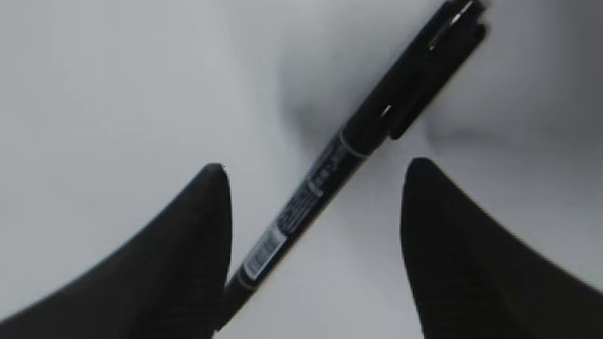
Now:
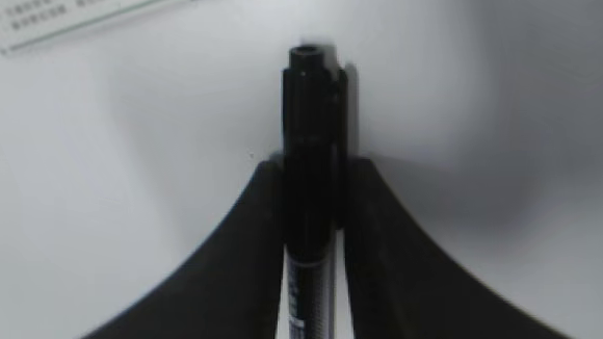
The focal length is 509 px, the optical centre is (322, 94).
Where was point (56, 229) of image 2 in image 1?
[171, 112]
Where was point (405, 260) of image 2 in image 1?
on the gripper
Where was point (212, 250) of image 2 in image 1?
on the gripper
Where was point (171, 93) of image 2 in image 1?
out of view
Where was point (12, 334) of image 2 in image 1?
[124, 205]
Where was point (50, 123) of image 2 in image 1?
[175, 17]
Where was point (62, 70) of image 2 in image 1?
out of view
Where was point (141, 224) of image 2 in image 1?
[243, 111]
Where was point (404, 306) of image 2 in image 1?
on the gripper
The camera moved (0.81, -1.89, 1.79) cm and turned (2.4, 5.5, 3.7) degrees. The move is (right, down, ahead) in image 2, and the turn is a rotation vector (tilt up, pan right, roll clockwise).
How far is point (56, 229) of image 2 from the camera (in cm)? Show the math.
In image 1: (171, 112)
Lens distortion: small
Without the rotation = (171, 112) rotated by (-2.4, -5.5, -3.7) degrees = (118, 146)
Parallax in y = 146 - 229 = -83 px
Pixels from centre = 146 - 94 = 52 px
Depth = (focal length * move down - pixels from centre * move ahead) / parallax = (509 * (-1.89) - 52 * 1.79) / (-83) = (-962.01 - 93.08) / (-83) = -1055.09 / (-83) = 12.7 cm
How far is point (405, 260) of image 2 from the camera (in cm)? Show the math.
In image 1: it moves with the camera, so can't triangulate
Depth ≈ 7.8 cm
